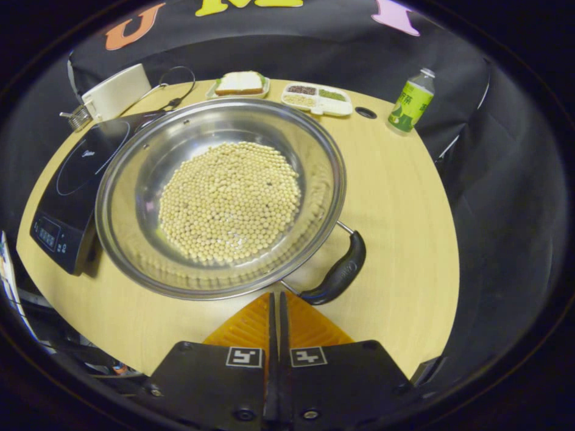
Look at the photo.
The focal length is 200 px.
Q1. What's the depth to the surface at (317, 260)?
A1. Around 21.7 cm

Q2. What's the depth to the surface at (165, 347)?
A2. Around 14.6 cm

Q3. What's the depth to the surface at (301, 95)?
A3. Around 38.2 cm

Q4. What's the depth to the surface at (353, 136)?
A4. Around 34.1 cm

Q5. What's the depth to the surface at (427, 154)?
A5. Around 34.4 cm

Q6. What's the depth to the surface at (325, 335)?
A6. Around 8.5 cm

